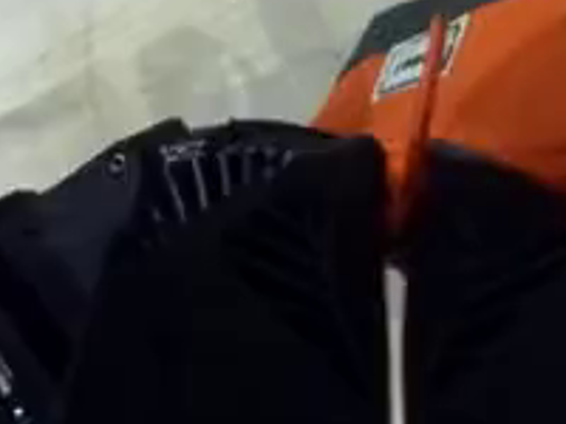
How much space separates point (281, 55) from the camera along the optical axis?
40.7 centimetres

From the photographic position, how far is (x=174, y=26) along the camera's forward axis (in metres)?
0.452

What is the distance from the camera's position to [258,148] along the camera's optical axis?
0.278 m

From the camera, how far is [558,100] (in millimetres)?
221

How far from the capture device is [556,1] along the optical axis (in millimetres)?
246

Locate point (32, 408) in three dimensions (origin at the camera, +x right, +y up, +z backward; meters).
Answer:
(-0.068, -0.054, -0.304)

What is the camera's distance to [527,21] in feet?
0.813

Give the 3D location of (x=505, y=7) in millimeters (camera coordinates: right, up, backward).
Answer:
(59, 54, -265)

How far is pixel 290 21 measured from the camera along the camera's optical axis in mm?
398

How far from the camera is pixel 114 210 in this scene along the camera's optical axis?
11.74 inches

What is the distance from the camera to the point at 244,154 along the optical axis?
0.279 metres
